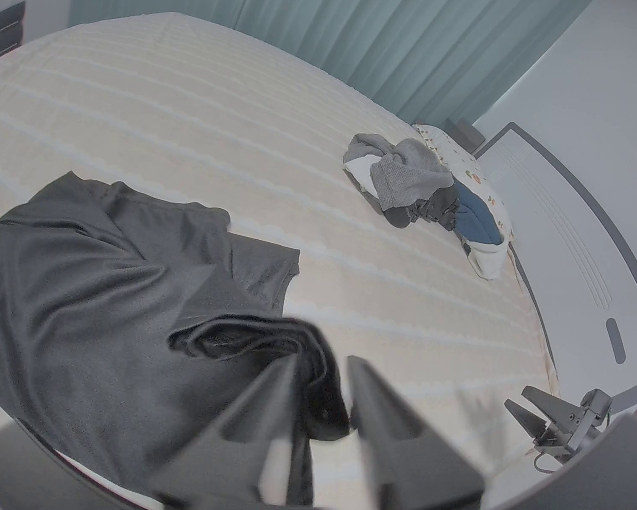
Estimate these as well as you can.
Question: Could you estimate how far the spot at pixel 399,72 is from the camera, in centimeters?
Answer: about 106.5 centimeters

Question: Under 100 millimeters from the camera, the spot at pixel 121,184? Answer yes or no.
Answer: no

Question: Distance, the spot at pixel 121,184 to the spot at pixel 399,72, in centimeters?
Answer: about 155.8 centimeters

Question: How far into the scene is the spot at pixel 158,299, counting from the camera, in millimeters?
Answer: about 145 millimeters

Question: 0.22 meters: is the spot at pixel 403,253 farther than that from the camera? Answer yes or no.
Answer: yes

